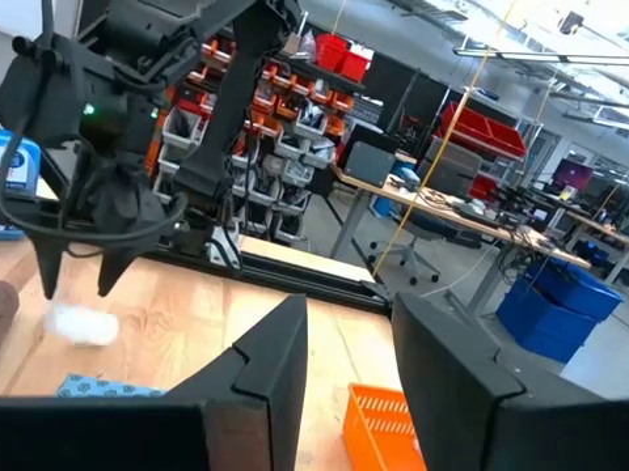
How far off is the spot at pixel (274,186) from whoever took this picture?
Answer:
The depth is 2.279 m.
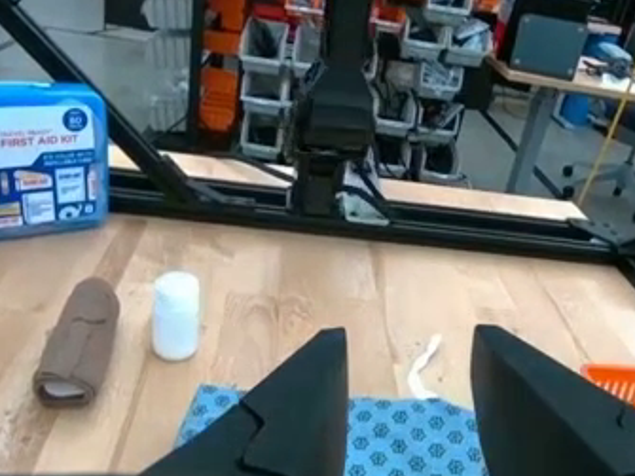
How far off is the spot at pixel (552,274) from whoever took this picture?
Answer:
The depth is 0.637 m.
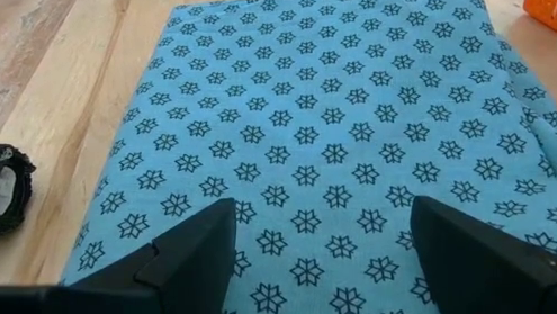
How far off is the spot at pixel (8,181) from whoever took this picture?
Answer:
The depth is 0.143 m.
